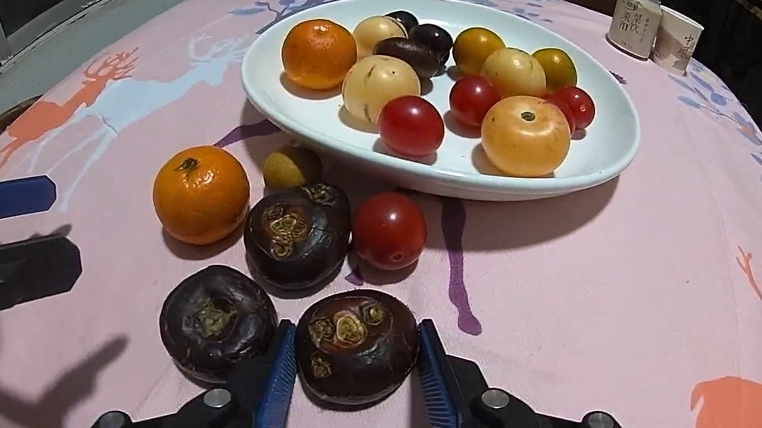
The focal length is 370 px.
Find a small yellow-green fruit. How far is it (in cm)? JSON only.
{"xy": [291, 167], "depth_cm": 15.6}
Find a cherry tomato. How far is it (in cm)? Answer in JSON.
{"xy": [388, 229], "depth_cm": 13.2}
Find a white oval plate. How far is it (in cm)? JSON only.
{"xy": [610, 165], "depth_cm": 13.5}
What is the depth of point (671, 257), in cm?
14.3
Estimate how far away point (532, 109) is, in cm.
15.0
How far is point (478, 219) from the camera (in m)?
0.16
